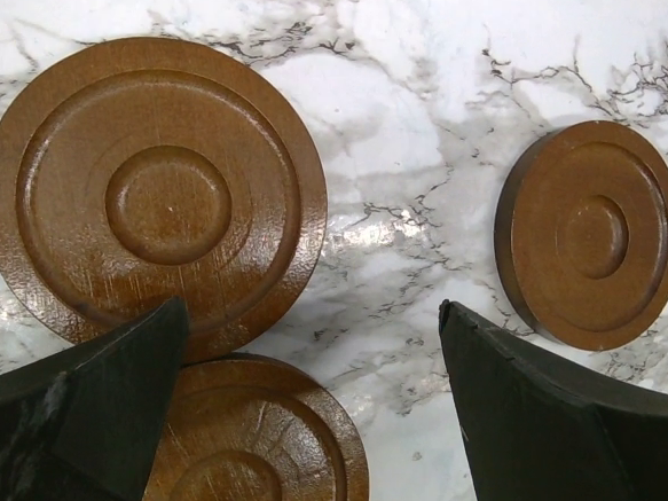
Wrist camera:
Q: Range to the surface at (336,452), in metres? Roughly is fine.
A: About 0.17 m from the camera.
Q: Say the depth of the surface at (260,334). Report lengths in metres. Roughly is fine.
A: That's 0.16 m.
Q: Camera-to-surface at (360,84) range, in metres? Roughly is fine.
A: About 0.18 m from the camera.
